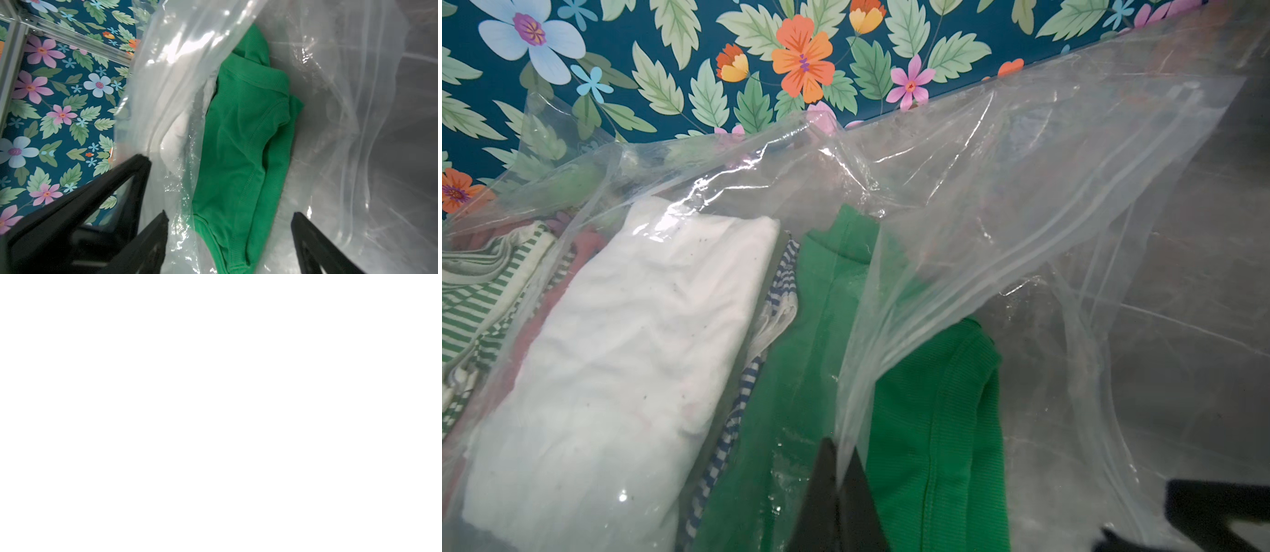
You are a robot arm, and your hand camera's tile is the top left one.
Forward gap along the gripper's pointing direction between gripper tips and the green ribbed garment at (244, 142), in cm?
Around 9.7 cm to go.
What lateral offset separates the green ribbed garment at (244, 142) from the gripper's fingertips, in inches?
Roughly 0.9 in right.
